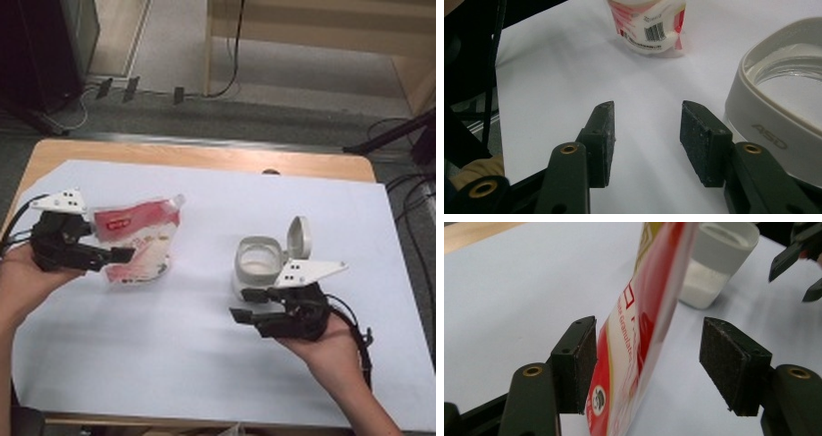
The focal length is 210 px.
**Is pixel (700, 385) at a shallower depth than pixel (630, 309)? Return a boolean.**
false

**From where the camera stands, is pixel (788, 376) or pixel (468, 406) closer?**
Going with pixel (788, 376).

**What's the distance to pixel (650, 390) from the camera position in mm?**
I'd say 219 millimetres.

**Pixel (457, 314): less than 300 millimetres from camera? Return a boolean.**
true

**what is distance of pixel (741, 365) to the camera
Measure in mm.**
76 millimetres, roughly.

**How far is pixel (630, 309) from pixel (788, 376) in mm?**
Best guess: 95 millimetres.

